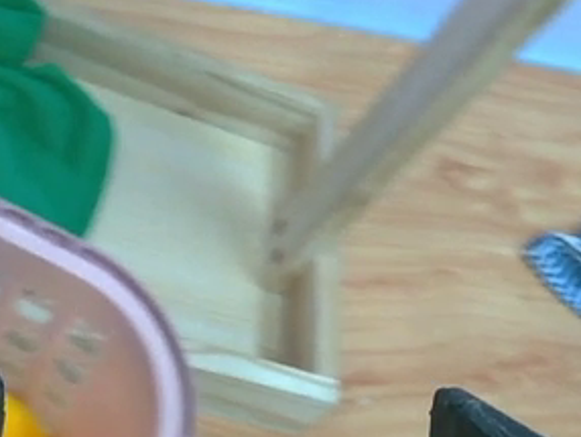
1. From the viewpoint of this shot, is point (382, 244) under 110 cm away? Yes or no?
yes
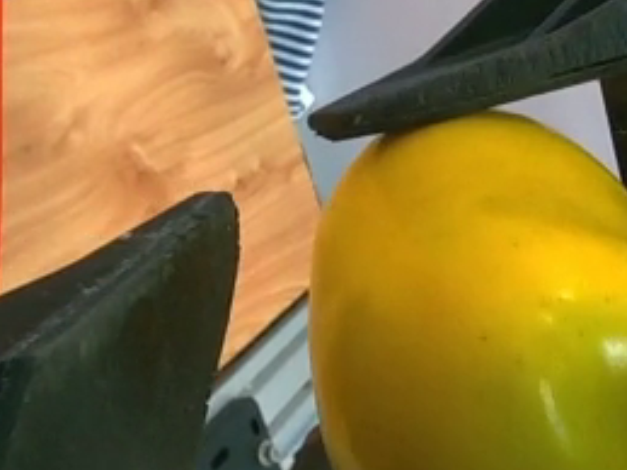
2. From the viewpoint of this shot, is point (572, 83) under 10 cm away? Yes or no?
no
